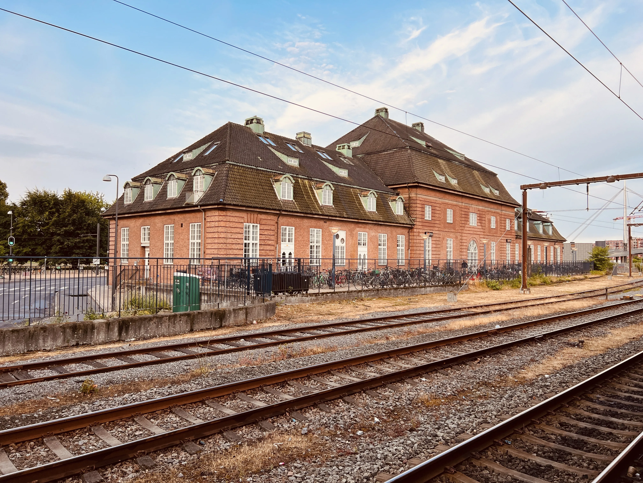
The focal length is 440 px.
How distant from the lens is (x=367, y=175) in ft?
129

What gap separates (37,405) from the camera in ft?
21.2

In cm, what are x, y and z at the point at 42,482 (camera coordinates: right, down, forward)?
(-264, 227, 412)

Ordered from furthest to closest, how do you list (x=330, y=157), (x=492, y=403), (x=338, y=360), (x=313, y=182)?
(x=330, y=157), (x=313, y=182), (x=338, y=360), (x=492, y=403)

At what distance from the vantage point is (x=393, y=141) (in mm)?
42344

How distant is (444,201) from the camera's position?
41.3 meters

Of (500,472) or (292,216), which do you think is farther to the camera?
(292,216)

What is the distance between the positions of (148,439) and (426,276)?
25.1 meters

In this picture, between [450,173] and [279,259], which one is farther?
[450,173]

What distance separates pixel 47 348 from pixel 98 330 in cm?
121

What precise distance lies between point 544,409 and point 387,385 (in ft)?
7.96

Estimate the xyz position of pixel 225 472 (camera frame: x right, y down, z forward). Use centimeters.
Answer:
(-101, 241, 456)

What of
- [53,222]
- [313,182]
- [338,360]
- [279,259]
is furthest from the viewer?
[53,222]

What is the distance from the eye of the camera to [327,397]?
22.1 ft

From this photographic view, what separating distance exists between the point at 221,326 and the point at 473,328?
808 centimetres

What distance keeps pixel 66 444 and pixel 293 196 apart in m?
24.8

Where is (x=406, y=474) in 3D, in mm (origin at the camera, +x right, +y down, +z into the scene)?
(804, 2200, 4121)

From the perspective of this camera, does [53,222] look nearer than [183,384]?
No

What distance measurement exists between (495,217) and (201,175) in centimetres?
3541

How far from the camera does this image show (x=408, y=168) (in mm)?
38969

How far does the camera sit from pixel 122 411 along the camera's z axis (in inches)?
229

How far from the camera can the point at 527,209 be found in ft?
93.1

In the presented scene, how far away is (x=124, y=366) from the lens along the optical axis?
27.9 ft
